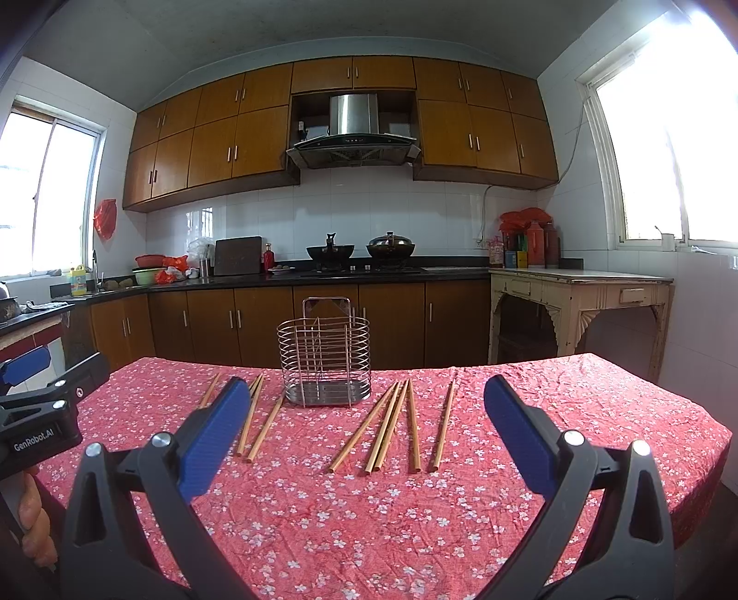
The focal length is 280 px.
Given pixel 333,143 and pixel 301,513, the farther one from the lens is pixel 333,143.
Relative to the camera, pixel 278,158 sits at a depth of 1.6 m.
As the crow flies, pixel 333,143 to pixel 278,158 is 0.4 m.
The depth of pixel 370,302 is 1.6 m.
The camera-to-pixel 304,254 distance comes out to 2.1 m.
